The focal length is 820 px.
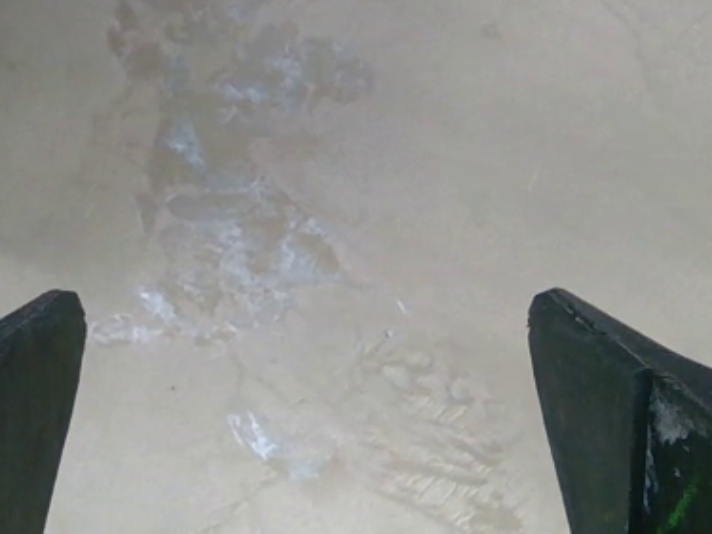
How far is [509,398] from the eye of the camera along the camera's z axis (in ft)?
1.140

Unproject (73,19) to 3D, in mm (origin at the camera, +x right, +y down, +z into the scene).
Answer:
(-135, -117, 376)

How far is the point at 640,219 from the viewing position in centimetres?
34.8

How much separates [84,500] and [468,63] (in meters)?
0.255

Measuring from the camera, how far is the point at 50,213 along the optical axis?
37.0 cm

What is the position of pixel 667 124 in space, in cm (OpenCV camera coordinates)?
(13.1, -6.0, 35.0)

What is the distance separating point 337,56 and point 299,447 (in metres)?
0.172

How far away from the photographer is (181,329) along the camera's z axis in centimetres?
36.1

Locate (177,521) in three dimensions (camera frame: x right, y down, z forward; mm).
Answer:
(-77, 109, 355)

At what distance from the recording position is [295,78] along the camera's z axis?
1.197 ft

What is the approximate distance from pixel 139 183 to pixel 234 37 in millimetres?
80

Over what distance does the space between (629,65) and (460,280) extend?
11.7 cm

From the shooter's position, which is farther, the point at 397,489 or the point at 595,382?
the point at 397,489

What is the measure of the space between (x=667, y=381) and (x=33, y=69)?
351mm

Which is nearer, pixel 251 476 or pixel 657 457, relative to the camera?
pixel 657 457

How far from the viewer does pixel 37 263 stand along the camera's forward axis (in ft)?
1.211

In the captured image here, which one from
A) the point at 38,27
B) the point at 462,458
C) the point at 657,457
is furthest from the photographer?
the point at 38,27

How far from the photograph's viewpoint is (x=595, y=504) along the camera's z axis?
12.1 cm

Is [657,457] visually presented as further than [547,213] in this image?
No

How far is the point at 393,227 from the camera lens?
1.170 feet

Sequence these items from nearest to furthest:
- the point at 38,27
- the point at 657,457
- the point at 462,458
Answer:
the point at 657,457 < the point at 462,458 < the point at 38,27

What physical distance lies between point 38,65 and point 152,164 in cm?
7.6

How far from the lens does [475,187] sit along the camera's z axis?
355 millimetres
